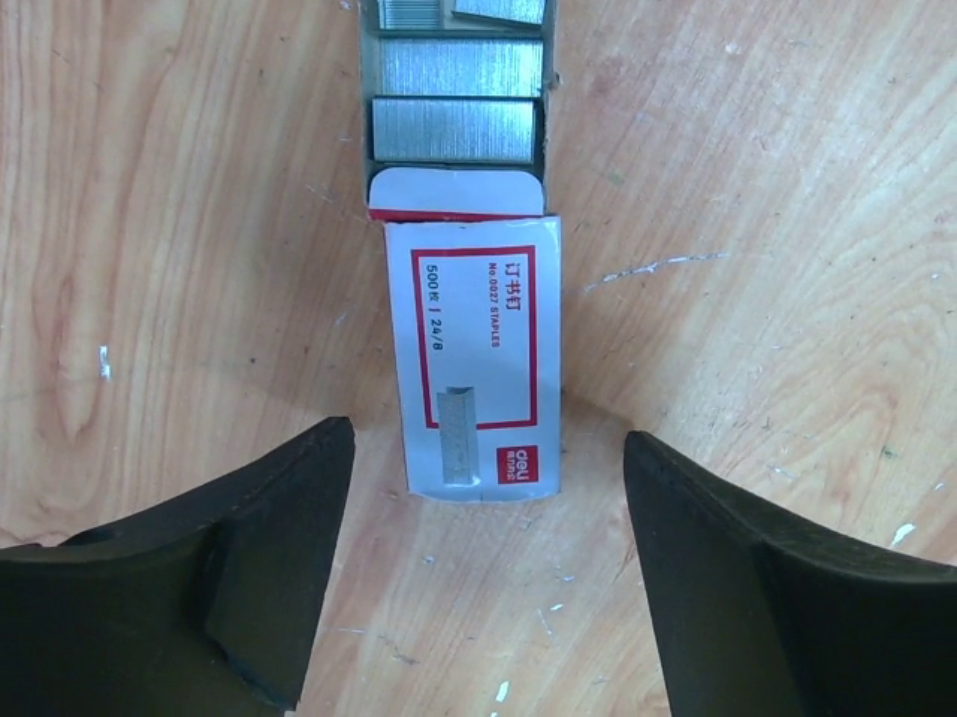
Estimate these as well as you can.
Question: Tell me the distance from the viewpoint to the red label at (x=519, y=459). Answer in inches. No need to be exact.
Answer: 6 inches or so.

